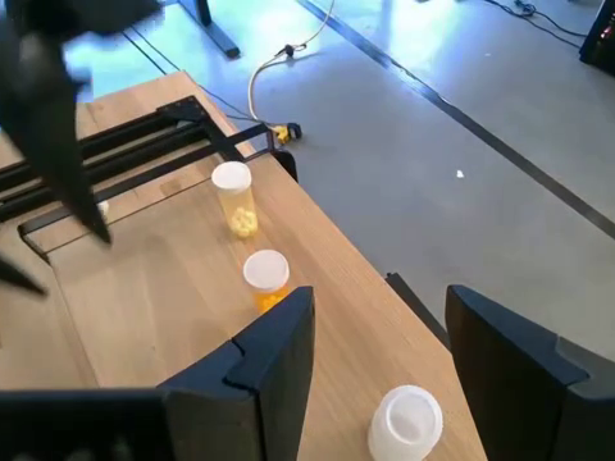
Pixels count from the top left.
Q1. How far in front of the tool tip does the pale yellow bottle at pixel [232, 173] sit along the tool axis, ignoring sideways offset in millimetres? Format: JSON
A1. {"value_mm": 190}

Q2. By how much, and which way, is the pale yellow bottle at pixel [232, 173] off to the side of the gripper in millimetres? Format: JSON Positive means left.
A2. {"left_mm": 92}

